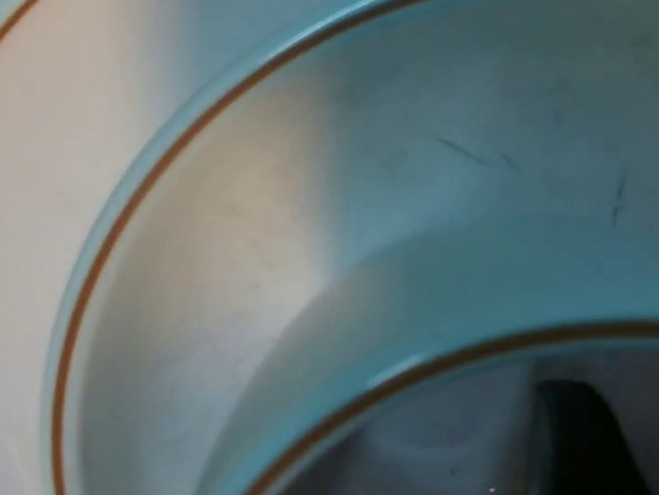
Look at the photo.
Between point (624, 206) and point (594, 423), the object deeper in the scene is point (624, 206).
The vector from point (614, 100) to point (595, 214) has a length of 0.018 m.
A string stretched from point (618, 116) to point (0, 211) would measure 0.092 m.
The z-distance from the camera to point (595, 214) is 0.130 m.
